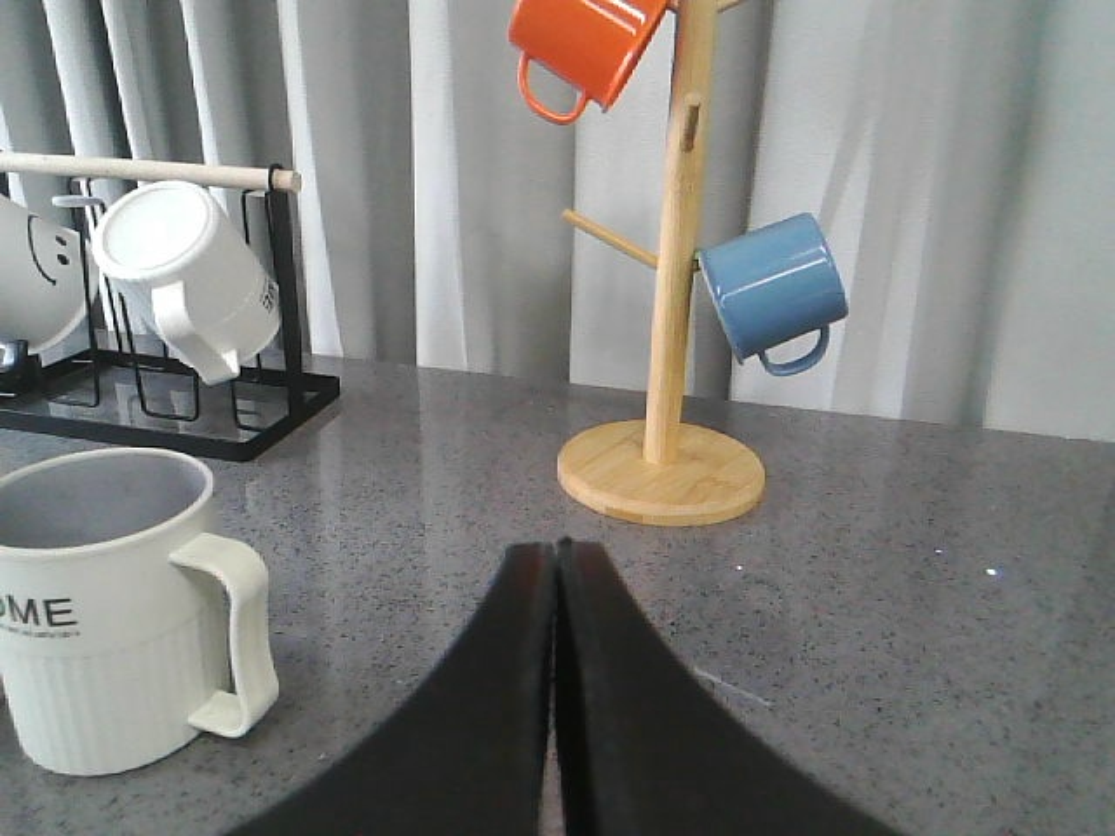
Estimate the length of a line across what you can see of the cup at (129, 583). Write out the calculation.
Physical size ≈ 12.2 cm
Opposite edges: (117, 448), (147, 762)
Size in pixels = √((147 - 117)² + (762 - 448)²) = 315 px
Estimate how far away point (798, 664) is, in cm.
38.8
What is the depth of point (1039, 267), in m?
0.603
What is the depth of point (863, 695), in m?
0.370
